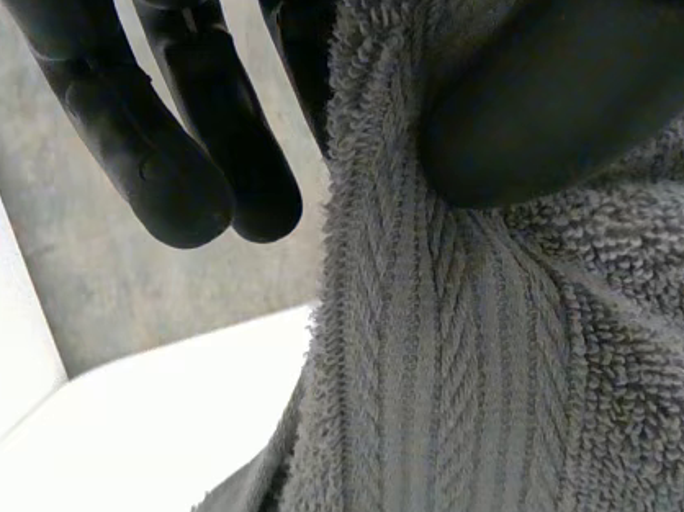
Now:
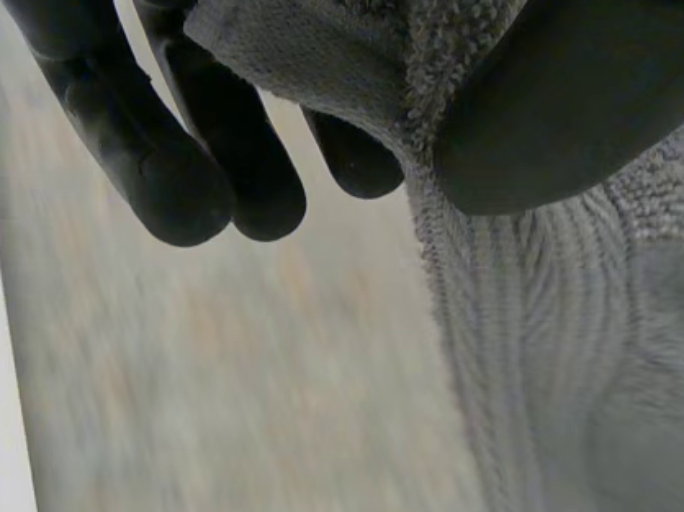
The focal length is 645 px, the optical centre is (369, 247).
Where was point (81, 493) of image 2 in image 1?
[3, 93]
